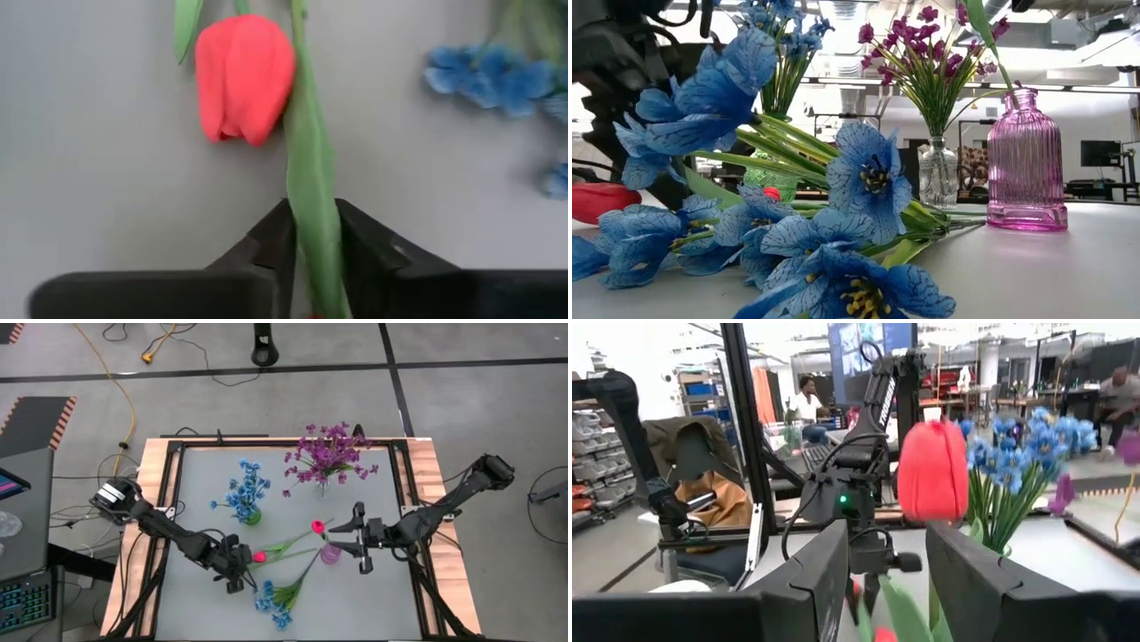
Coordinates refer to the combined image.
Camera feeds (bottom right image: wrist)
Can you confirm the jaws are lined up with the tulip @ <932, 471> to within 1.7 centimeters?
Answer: nope
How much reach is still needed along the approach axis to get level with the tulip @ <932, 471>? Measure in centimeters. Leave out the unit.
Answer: 1.8
